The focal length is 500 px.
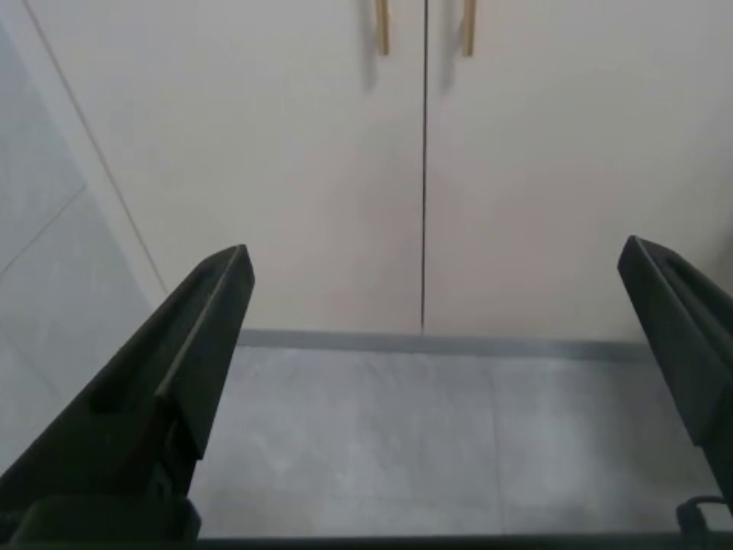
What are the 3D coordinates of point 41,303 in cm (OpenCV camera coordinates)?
(-39.2, 3.5, 62.9)

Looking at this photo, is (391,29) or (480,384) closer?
(391,29)

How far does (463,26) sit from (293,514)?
2.342 feet

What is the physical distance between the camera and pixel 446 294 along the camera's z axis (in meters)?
0.786

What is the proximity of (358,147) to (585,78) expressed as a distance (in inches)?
10.65

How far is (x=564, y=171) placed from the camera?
0.609 metres

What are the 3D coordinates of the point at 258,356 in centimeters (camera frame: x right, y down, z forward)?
(-21.1, 16.2, 100.4)

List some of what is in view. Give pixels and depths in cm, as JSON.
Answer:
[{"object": "cabinet doors", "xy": [527, 168], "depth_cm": 61.4}]

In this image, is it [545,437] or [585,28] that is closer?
[585,28]

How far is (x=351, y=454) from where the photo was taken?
845 millimetres

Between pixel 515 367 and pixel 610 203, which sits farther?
pixel 515 367

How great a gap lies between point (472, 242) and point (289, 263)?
10.81 inches

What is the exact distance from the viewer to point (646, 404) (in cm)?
85.9

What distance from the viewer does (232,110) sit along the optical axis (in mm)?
602

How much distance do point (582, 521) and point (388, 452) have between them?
0.321 m

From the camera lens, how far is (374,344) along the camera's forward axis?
3.200 ft

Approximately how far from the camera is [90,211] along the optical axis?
0.707 metres

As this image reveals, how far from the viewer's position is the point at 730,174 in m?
0.582
